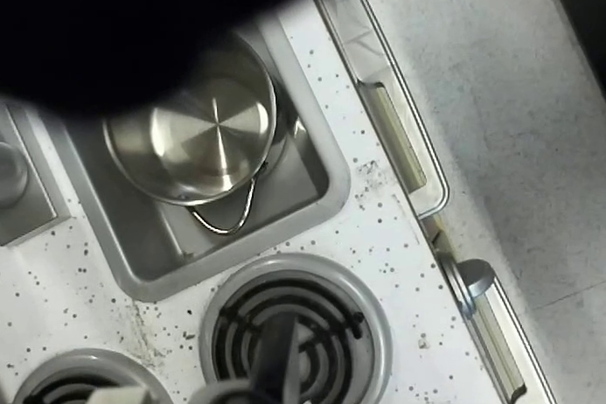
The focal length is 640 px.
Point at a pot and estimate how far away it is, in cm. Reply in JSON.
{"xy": [213, 135], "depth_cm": 48.3}
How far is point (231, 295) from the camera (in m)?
0.445
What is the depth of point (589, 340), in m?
0.972
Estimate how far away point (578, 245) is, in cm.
96.9
